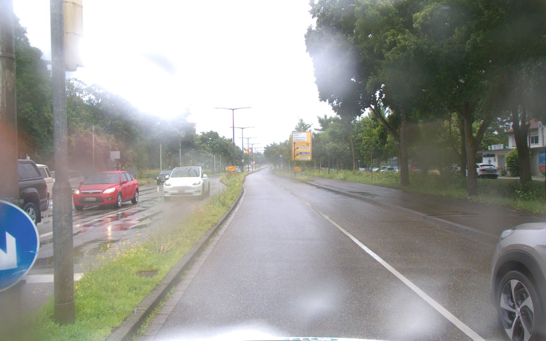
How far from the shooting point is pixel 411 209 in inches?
639

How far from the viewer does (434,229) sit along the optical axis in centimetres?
1205

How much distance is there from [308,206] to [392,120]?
55.3 feet

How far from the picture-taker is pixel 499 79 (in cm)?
1844

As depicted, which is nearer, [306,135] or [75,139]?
[306,135]

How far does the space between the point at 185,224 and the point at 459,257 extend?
5.90m

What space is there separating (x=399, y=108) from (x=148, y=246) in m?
25.5

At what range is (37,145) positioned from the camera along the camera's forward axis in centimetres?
5356

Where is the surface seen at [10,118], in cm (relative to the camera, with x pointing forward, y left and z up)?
(4923, 2858, 505)

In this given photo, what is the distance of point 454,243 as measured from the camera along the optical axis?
9.76m

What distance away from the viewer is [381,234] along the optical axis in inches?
428

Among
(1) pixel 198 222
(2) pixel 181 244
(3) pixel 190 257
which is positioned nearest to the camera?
(3) pixel 190 257

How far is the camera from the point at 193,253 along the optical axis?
7541 mm

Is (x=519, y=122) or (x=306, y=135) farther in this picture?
(x=306, y=135)

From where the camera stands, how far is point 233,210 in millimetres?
15484

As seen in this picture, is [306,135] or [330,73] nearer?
[330,73]

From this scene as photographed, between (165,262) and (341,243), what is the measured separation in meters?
4.05

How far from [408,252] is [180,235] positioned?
174 inches

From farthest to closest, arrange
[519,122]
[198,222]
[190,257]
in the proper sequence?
[519,122], [198,222], [190,257]

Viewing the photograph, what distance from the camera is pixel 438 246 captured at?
369 inches

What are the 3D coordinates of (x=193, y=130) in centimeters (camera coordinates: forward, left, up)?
(6723, 1231, 521)

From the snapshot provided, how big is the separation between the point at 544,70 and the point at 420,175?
33432 mm

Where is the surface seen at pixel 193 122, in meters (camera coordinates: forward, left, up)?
(68.96, 12.59, 6.43)
